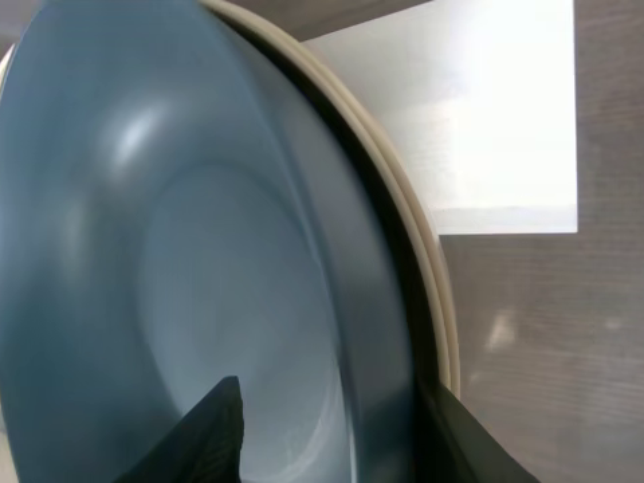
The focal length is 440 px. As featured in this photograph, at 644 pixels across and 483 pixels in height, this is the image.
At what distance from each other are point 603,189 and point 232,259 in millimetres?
119

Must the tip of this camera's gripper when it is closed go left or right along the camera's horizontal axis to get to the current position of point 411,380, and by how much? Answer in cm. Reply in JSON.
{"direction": "right", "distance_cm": 1.9}

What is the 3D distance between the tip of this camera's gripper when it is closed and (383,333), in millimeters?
24

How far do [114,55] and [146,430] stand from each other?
151mm

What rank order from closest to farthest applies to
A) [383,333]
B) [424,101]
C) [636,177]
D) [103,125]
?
[383,333] → [636,177] → [424,101] → [103,125]

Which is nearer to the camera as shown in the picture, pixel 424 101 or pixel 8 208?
pixel 424 101

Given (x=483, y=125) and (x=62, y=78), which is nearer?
(x=483, y=125)

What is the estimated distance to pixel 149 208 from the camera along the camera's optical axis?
179 mm

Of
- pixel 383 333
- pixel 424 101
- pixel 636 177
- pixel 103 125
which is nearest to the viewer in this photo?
pixel 383 333

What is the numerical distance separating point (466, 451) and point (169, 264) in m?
0.145

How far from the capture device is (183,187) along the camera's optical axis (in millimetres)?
167

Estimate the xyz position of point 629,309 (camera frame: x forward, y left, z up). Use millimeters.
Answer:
(123, -87, -19)

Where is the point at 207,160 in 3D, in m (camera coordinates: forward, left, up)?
(0.157, 0.041, 0.029)

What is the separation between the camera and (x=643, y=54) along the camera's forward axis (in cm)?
11.0

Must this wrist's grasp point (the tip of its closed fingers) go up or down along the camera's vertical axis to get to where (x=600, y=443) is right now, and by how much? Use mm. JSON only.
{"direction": "down", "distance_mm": 28}

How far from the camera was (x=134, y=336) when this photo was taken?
0.638 ft

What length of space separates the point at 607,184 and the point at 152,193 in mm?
158

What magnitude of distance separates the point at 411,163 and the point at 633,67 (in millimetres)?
63

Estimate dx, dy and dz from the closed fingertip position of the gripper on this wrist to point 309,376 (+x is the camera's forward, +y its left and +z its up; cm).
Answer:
(5.3, 0.3, -1.1)

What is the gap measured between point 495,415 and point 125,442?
151mm

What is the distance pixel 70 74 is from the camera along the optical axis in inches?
5.97

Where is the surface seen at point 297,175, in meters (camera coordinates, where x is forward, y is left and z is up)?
(0.085, 0.005, 0.013)

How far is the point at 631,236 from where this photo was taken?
0.390 ft

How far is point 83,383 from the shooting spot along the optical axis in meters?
0.190

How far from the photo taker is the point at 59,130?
6.65 inches

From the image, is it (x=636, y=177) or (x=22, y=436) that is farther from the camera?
(x=22, y=436)

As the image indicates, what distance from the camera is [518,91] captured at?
0.410 feet
